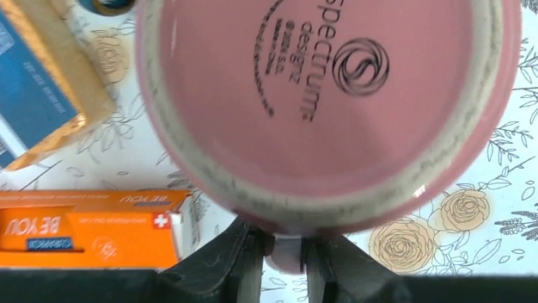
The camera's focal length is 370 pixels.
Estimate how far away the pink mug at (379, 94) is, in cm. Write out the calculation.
Actual size ≈ 9.2 cm
Endpoints: (143, 94), (509, 94)
Apparent size = 509 - 143 = 366 px
Distance = focal length · actual size / apparent size = 370 · 9.2 / 366 = 9.3 cm
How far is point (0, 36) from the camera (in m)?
0.177
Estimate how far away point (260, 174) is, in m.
0.095
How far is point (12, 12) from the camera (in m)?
0.174
